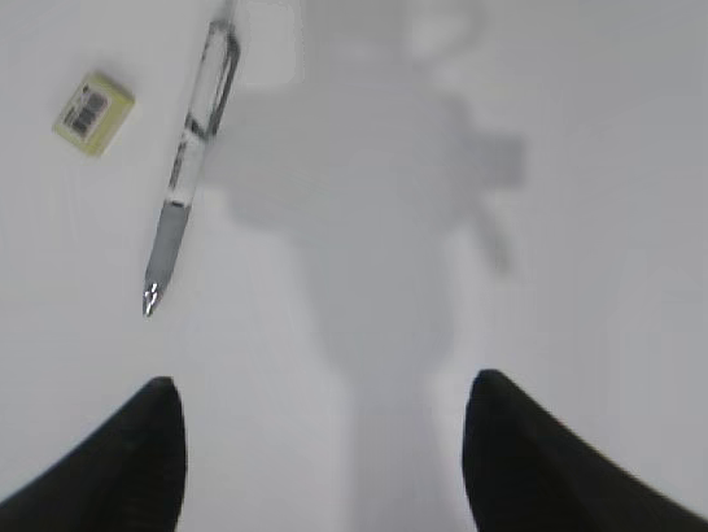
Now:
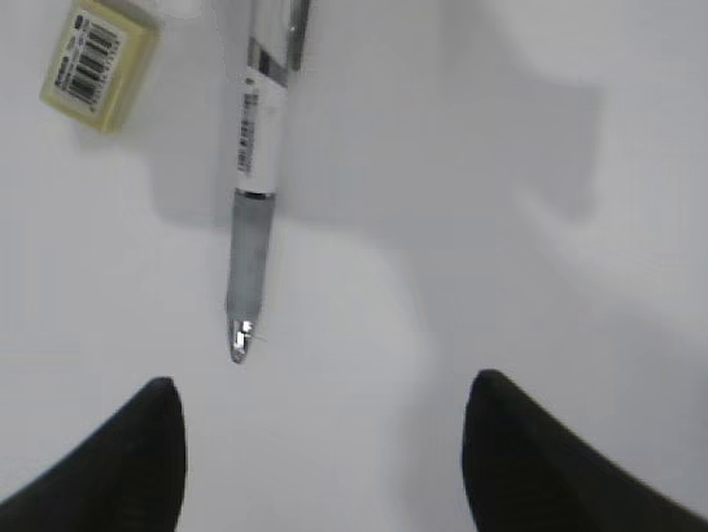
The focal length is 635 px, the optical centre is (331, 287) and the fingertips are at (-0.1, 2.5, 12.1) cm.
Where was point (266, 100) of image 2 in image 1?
[191, 148]
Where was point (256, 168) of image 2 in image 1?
[179, 188]
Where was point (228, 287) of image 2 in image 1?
[150, 260]
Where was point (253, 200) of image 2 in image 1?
[175, 208]
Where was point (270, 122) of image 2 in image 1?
[192, 161]
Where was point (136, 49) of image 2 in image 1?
[118, 109]
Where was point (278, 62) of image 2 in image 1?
[202, 127]
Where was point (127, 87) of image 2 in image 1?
[108, 130]
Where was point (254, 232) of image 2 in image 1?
[173, 228]
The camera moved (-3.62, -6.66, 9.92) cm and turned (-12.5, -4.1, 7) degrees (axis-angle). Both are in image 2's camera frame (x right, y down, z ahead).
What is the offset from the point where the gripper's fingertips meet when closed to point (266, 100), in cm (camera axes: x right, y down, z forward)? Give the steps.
Match in image 1: (191, 148)
Lens distortion: small
Without the rotation = (191, 148) rotated by (12.5, 4.1, -7) degrees = (204, 14)
Disparity in y = 14 - 100 = -86 px
Pixels from centre = 14 - 287 = -273 px
Depth = (focal length · move down - pixels from centre · move ahead) / disparity = (635 · (-6.66) - (-273) · 9.92) / (-86) = (-4229.1 - (-2708.16)) / (-86) = -1520.94 / (-86) = 17.7 cm
Right of the camera = (x - centre x) · depth / focal length = (266 - 331) · 17.7 / 635 = -1.8 cm
Down from the camera = (y - centre y) · depth / focal length = (100 - 287) · 17.7 / 635 = -5.2 cm
Offset = (right, down, depth) - fingertips = (-1.8, -5.2, 17.7) - (-0.1, 2.5, 12.1) = (-1.7, -7.7, 5.6) cm
Between the fingers? no
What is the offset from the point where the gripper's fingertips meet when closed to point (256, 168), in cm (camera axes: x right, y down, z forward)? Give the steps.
Match in image 1: (179, 188)
Lens distortion: small
Without the rotation = (179, 188) rotated by (12.5, 4.1, -7) degrees = (199, 60)
Disparity in y = 60 - 168 = -108 px
Pixels from centre = 60 - 287 = -227 px
Depth = (focal length · move down - pixels from centre · move ahead) / disparity = (635 · (-6.66) - (-227) · 9.92) / (-108) = (-4229.1 - (-2251.84)) / (-108) = -1977.26 / (-108) = 18.3 cm
Right of the camera = (x - centre x) · depth / focal length = (256 - 331) · 18.3 / 635 = -2.2 cm
Down from the camera = (y - centre y) · depth / focal length = (168 - 287) · 18.3 / 635 = -3.4 cm
Offset = (right, down, depth) - fingertips = (-2.2, -3.4, 18.3) - (-0.1, 2.5, 12.1) = (-2.1, -5.9, 6.2) cm
Between the fingers? no
